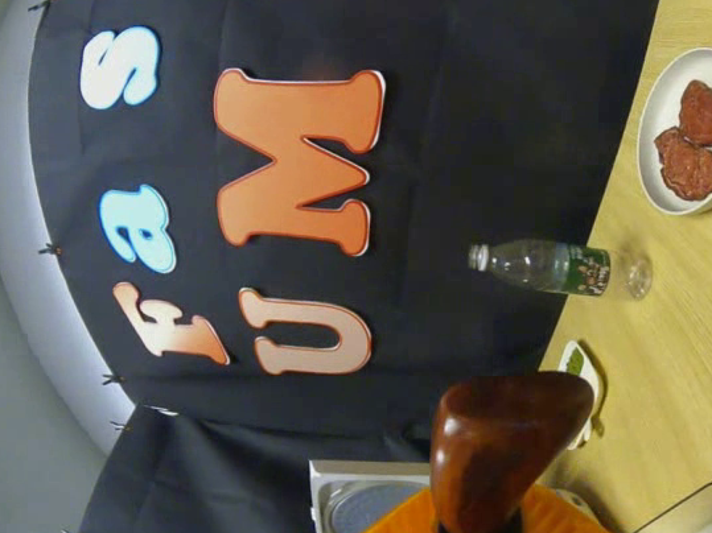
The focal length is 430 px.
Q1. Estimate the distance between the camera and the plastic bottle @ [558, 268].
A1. 41.9 centimetres, roughly.

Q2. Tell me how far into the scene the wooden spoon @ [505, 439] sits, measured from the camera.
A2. Approximately 7.3 centimetres.

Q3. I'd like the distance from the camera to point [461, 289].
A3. I'd estimate 81.6 centimetres.

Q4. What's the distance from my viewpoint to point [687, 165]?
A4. Approximately 33.0 centimetres.

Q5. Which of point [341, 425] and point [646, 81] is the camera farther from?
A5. It would be point [341, 425].

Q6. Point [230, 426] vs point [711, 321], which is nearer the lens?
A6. Going with point [711, 321].

